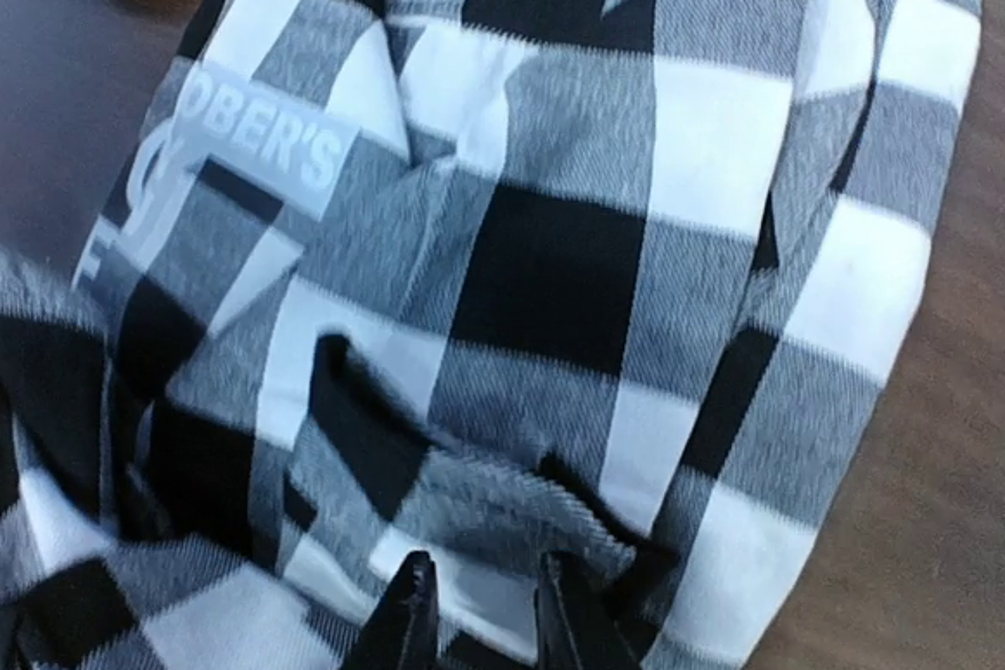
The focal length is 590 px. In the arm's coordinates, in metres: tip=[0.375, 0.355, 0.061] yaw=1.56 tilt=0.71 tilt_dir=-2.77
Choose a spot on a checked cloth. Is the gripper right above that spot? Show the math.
Checked cloth: pixel (509, 244)
Spot straight below the gripper: (502, 567)
Gap right in the picture ≈ -0.003 m
Gap up in the picture ≈ 0.069 m
Picture right, in the arm's axes = (cos(yaw), sin(yaw)) = (cos(1.56), sin(1.56)) = (0.011, 1.000)
Picture up, in the arm's axes = (-sin(yaw), cos(yaw)) = (-1.000, 0.011)
Move = gap right · picture right + gap up · picture up = -0.003 · (0.011, 1.000) + 0.069 · (-1.000, 0.011) = (-0.069, -0.002) m
New position = tip + move = (0.375, 0.355) + (-0.069, -0.002) = (0.306, 0.353) m
Length of the move = √((-0.069)² + (-0.002)²) = 0.069 m
Lined up (within 0.02 m)? 0.069 ≥ 0.02, so no
